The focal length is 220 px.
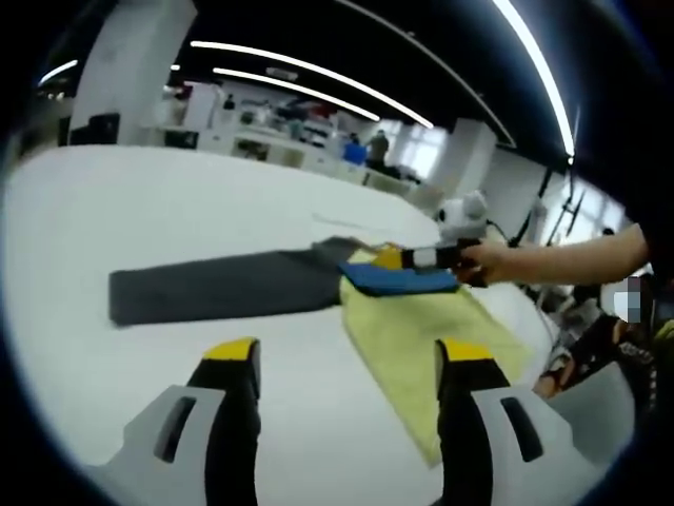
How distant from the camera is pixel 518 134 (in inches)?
119.87

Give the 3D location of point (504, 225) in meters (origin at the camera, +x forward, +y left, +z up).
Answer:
(3.663, -3.179, 0.463)

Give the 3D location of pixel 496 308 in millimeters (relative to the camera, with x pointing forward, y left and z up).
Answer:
(463, -383, -153)

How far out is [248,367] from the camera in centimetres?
7.8

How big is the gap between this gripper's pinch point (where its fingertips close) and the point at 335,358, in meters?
0.12

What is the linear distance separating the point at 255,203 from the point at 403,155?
5705 mm

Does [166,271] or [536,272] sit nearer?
[166,271]

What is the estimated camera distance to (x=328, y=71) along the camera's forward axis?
3.79 metres

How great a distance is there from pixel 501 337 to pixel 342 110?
21.160ft

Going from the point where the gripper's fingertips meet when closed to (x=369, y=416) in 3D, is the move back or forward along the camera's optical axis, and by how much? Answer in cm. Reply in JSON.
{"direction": "forward", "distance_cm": 4.0}

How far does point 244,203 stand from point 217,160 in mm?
462

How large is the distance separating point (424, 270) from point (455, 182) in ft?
14.18

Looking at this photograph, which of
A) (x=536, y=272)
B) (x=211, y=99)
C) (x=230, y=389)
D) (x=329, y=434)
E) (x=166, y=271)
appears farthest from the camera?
(x=211, y=99)

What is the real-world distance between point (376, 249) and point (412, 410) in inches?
13.77

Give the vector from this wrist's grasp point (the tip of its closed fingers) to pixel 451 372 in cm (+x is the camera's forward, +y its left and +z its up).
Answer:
(-5.0, -4.6, -0.1)

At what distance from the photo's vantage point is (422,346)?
273 mm

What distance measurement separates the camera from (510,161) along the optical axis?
142.08 inches

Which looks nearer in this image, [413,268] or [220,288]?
[220,288]

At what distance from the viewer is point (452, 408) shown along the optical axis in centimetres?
6.2

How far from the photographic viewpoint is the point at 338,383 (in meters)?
0.19

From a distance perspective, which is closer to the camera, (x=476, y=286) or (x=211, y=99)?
(x=476, y=286)

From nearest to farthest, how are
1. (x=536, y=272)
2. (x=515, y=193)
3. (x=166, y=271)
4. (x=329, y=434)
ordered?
1. (x=329, y=434)
2. (x=166, y=271)
3. (x=536, y=272)
4. (x=515, y=193)

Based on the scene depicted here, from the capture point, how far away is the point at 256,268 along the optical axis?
30.0 cm

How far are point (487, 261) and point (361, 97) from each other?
6.43 metres

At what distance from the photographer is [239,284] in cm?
26.0

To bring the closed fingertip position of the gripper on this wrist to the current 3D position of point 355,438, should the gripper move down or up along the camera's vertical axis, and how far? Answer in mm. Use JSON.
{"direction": "down", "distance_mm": 112}

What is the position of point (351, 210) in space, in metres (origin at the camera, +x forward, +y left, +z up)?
(0.734, -0.016, 0.125)
